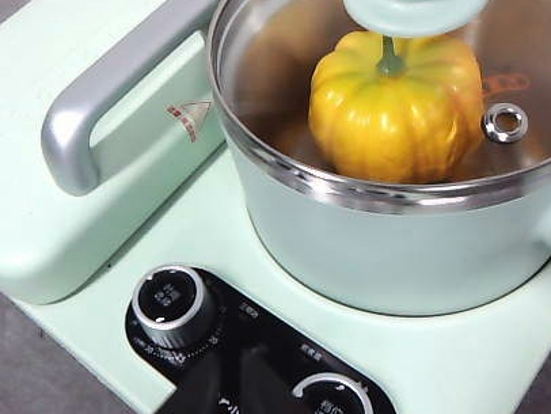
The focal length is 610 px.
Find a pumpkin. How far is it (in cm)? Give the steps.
Location: (396, 103)
Opposite edges: (310, 103), (482, 112)
Apparent size = sqrt((482 - 310)**2 + (112 - 103)**2) = 172 px
Real size ~ 7.7 cm
Distance = focal length * real size / apparent size = 610 * 7.7 / 172 = 27.3 cm
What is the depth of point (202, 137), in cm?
32.2
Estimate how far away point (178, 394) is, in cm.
10.2
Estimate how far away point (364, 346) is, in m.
0.26
